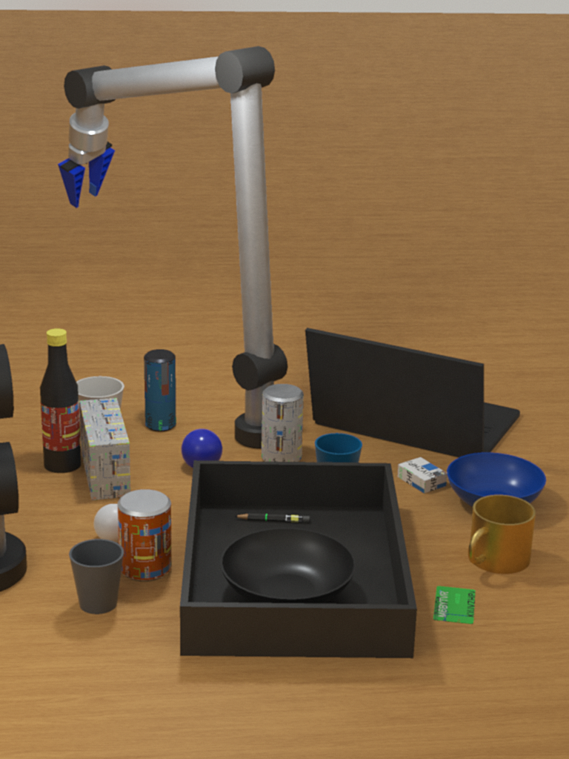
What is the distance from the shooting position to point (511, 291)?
3.067 meters

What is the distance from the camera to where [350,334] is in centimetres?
282.0

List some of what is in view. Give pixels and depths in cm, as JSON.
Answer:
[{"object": "laptop", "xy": [402, 395], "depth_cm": 231.2}, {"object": "can", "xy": [145, 534], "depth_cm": 193.3}]

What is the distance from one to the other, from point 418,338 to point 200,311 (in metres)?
0.457

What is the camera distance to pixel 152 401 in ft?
7.789

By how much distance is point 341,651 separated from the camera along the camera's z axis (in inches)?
71.24

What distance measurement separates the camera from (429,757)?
163.8 centimetres

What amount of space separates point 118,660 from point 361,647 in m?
0.311

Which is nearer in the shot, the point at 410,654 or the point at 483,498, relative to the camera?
the point at 410,654

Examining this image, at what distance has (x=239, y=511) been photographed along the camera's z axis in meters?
2.148

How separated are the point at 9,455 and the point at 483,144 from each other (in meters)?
2.644

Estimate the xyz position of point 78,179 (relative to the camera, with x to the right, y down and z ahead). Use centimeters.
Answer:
(-36.1, -35.1, 247.0)

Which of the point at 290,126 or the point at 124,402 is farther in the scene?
the point at 290,126

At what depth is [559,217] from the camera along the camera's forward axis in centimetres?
356.9

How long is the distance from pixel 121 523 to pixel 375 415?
0.583m

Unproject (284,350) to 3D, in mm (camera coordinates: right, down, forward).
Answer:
(-1, -57, 2739)

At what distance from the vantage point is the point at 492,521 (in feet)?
6.790

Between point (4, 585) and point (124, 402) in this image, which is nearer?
point (4, 585)
